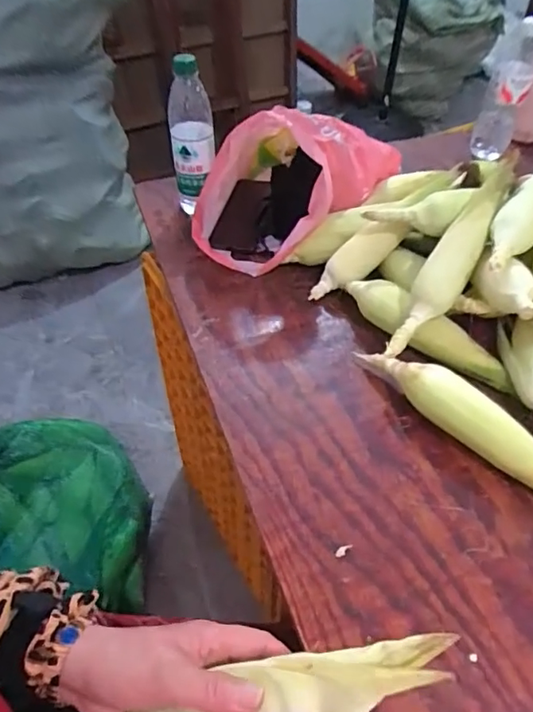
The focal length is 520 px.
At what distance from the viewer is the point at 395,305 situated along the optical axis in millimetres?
635

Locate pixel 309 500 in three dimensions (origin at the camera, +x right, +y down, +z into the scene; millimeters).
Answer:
(43, 144, 523)

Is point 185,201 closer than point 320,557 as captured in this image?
No

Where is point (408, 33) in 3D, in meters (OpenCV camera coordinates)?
(0.666, -1.513, 2.454)

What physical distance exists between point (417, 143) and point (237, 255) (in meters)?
0.524

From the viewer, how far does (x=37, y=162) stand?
5.477 ft

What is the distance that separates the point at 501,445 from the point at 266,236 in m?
0.452

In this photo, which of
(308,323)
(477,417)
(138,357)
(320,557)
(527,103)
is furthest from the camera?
(138,357)

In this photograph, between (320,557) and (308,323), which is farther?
(308,323)

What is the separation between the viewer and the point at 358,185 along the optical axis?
765 mm

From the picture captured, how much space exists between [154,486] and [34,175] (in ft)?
3.550

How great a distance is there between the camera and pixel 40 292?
6.091ft

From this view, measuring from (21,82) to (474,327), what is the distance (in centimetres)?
152.6

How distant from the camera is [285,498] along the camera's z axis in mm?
520

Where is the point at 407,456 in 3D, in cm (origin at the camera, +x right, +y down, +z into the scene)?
(14.9, 10.6, 55.1)

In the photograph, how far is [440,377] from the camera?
55.5 cm

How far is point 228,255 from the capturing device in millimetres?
791

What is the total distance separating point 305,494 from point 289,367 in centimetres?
16.8

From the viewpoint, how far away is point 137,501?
1118 millimetres

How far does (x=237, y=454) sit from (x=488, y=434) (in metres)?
0.259

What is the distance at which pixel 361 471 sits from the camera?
540 millimetres

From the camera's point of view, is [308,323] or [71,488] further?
[71,488]

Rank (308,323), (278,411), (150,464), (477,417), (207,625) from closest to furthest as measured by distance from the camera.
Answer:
(207,625)
(477,417)
(278,411)
(308,323)
(150,464)
